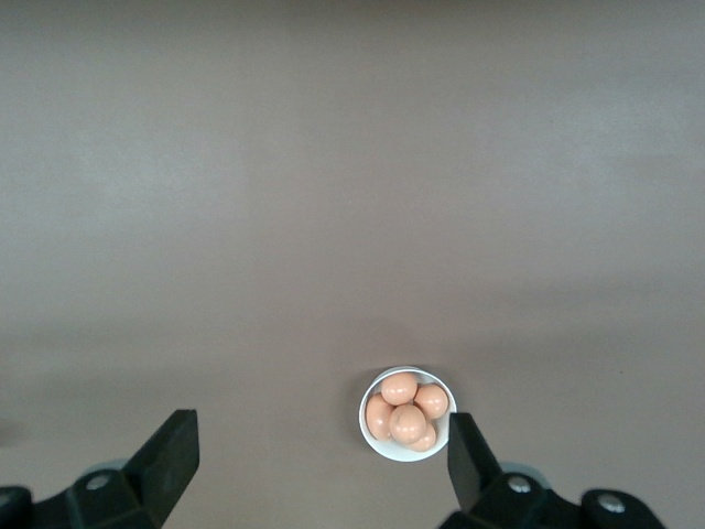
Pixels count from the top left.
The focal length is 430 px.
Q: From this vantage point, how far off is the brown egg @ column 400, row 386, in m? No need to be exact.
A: 0.51 meters
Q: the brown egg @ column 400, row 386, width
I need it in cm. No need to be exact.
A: 4 centimeters
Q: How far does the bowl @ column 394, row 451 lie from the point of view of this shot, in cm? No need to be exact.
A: 52 centimeters
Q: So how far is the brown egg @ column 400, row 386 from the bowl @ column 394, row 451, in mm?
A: 87 millimeters
